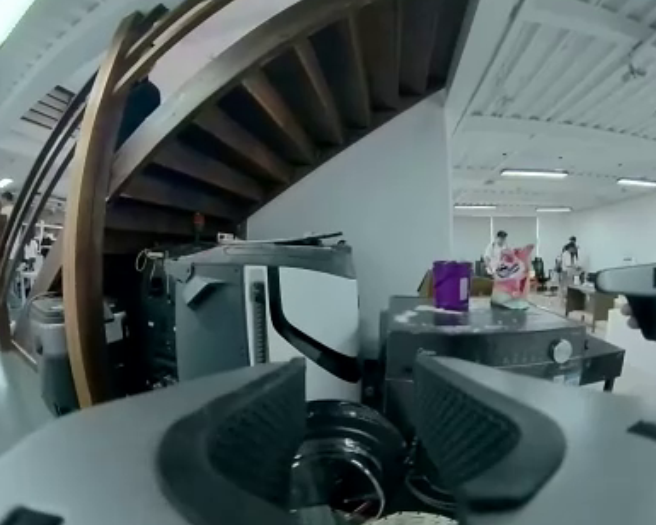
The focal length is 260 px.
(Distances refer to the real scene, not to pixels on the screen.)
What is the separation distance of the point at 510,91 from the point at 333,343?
104.12 inches

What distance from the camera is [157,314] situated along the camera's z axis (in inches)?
60.54

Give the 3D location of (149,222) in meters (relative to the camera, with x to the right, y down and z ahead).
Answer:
(-1.167, -0.234, 1.505)

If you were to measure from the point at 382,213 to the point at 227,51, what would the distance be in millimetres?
1508

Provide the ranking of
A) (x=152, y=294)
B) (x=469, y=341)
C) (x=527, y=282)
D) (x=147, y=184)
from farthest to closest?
(x=152, y=294)
(x=147, y=184)
(x=527, y=282)
(x=469, y=341)

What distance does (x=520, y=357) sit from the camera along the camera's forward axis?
0.560 m

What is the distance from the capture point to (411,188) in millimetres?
1923

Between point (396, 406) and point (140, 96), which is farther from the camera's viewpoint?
point (140, 96)

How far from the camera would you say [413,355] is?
0.642 meters

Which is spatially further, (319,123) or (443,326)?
(319,123)

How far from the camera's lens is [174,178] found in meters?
1.428

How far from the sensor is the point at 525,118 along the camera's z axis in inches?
83.48

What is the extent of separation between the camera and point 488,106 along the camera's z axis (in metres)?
2.052

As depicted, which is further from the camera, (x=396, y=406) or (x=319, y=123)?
(x=319, y=123)

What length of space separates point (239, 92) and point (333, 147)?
1097 mm

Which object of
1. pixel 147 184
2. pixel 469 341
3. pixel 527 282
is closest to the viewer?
pixel 469 341

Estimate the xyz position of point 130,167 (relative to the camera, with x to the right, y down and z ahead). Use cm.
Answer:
(-93.9, -41.4, 101.4)

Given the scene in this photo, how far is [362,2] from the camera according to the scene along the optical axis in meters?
0.744

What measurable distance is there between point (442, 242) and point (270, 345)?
1.616m

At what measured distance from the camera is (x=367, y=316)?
6.763 feet

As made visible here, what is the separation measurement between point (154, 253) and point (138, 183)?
0.473 m

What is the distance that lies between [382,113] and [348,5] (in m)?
1.208

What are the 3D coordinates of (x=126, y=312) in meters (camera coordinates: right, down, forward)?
(-1.325, 0.355, 1.497)
